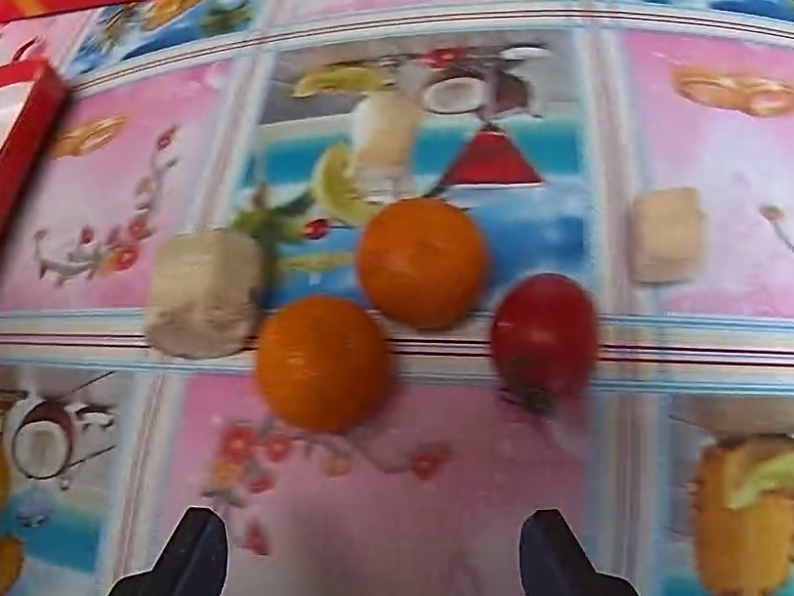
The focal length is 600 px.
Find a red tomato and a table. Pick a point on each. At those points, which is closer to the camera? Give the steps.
Red tomato: at (543, 325), depth: about 14.2 cm
Table: at (793, 159), depth: about 16.4 cm
Comparison: 14.2 < 16.4
Closer: red tomato
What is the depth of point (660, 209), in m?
0.147
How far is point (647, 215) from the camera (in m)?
0.148
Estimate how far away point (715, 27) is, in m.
0.192
